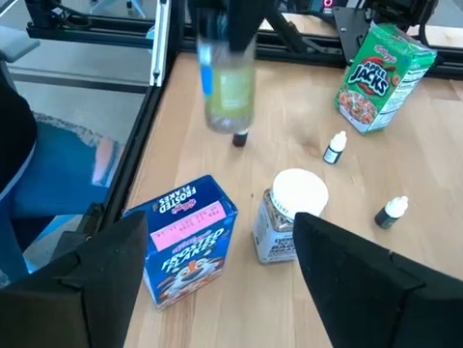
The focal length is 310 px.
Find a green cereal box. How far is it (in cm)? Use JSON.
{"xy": [379, 72], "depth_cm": 39.6}
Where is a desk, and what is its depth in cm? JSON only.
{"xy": [427, 193], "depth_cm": 38.5}
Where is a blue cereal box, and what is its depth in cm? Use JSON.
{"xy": [191, 237], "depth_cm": 21.6}
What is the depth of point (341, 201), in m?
0.38
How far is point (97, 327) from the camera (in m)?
0.07
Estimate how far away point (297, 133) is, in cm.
44.6
